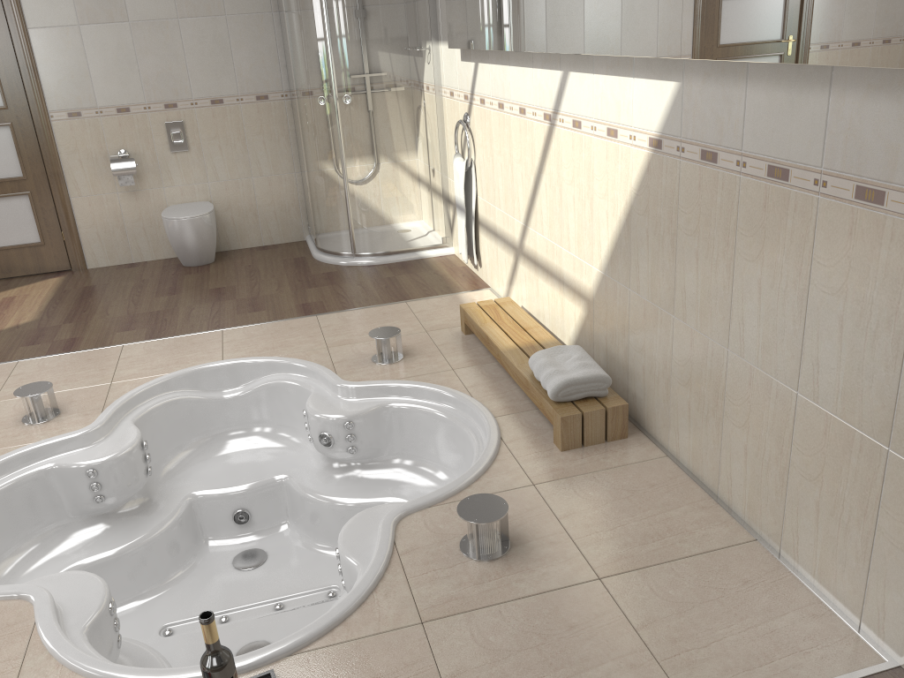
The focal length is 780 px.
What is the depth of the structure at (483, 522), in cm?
228.4
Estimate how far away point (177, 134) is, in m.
5.339
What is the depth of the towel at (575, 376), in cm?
294.8
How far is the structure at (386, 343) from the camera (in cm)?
363.4
